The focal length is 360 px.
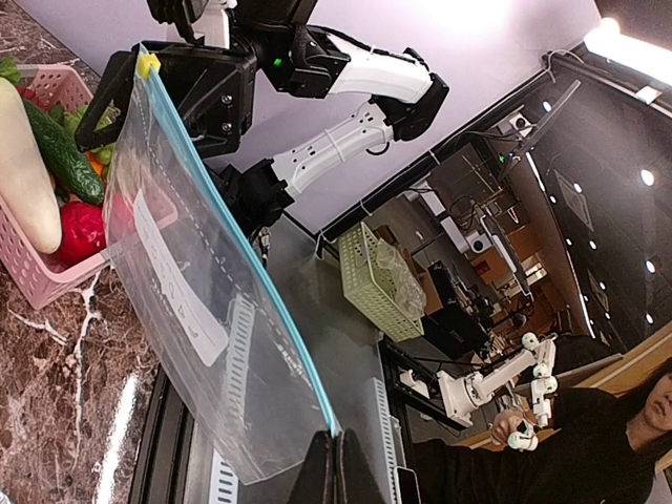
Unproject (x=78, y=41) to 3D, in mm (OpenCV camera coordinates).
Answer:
(-532, -453, 548)

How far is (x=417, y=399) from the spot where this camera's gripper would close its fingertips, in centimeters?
78.4

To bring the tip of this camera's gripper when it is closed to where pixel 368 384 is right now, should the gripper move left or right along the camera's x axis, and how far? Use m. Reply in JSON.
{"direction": "right", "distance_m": 0.083}

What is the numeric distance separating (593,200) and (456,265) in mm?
1881

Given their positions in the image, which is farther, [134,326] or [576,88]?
[576,88]

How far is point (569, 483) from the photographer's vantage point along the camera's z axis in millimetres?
622

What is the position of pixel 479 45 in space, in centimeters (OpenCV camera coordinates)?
(31.3, -42.7, 61.0)

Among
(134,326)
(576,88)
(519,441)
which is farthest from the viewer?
(519,441)

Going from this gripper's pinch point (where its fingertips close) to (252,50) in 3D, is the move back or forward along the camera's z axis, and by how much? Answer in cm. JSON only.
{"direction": "forward", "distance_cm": 17.9}

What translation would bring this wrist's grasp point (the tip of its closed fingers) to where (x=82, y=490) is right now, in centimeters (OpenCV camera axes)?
(-21.9, 15.6, 12.6)

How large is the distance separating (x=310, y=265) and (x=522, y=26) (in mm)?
712

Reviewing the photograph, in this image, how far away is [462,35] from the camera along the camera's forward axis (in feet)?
1.967

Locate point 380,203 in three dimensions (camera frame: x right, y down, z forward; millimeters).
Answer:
(126, -118, 833)

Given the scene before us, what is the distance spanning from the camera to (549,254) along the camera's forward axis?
456.0 cm

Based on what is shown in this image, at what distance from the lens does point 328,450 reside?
0.078 m

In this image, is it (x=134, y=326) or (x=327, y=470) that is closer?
(x=327, y=470)

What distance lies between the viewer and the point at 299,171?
0.543 m

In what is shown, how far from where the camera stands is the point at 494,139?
2.373ft

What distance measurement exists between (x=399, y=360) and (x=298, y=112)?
63.1 centimetres

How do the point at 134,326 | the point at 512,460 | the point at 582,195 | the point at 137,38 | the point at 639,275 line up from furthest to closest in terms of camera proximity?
1. the point at 582,195
2. the point at 639,275
3. the point at 512,460
4. the point at 137,38
5. the point at 134,326

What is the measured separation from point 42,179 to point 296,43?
0.269m

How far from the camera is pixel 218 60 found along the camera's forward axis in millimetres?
207

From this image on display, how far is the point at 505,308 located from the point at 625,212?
219.1 centimetres

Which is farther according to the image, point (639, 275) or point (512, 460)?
point (639, 275)

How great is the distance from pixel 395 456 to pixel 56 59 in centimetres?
99.5

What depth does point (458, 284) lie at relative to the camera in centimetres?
372.9

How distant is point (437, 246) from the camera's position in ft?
13.234
